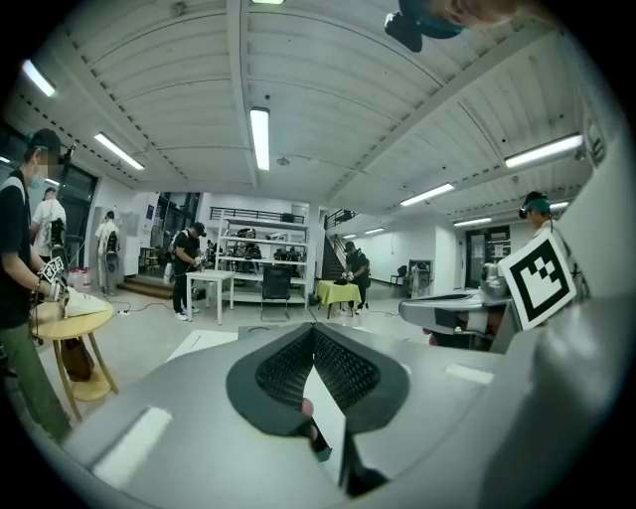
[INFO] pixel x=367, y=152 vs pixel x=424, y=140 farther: pixel x=367, y=152
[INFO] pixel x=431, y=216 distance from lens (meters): 4.0
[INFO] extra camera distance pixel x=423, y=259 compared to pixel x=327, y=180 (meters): 1.0
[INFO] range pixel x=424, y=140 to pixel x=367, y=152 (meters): 0.9
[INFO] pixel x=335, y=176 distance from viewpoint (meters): 3.0
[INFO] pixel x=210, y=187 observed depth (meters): 3.3
